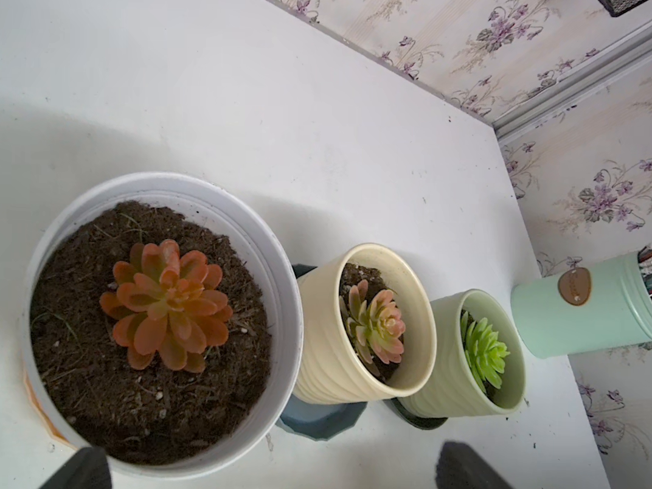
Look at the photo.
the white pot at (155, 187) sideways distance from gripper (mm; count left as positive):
63
